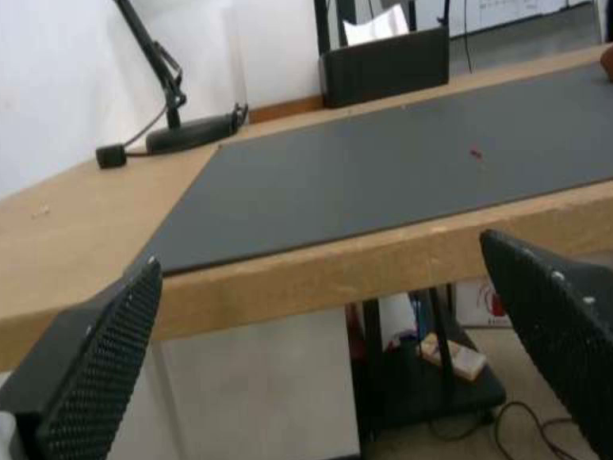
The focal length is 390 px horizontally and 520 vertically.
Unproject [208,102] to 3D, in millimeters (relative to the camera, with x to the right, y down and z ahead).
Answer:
(-227, -222, 888)

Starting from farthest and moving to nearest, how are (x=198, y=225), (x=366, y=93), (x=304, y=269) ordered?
(x=366, y=93) → (x=198, y=225) → (x=304, y=269)

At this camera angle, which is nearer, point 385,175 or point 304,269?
point 304,269

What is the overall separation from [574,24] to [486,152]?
2152mm

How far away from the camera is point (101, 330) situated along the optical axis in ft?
0.263

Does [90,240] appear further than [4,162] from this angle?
No

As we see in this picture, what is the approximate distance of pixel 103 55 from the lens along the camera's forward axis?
834 millimetres

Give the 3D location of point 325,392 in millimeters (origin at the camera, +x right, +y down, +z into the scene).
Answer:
(44, 287, 920)

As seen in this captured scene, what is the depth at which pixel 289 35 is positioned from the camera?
0.855 meters

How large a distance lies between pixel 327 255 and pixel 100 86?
33.51 inches

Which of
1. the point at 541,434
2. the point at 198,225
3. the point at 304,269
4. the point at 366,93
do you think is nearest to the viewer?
the point at 304,269

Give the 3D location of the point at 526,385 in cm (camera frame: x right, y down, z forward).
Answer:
(58.9, 31.4, 107.2)

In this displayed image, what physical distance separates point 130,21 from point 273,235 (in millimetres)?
584

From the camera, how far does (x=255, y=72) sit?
874 mm

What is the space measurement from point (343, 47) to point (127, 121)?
51.8 cm

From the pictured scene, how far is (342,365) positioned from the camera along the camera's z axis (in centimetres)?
90.3

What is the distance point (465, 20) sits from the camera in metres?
1.953

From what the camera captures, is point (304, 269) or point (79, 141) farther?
point (79, 141)

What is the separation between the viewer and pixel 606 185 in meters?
0.214

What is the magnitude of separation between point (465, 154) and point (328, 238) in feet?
0.490

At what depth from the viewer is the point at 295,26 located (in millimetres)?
852

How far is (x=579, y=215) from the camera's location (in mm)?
204

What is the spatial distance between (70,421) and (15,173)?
3.476ft
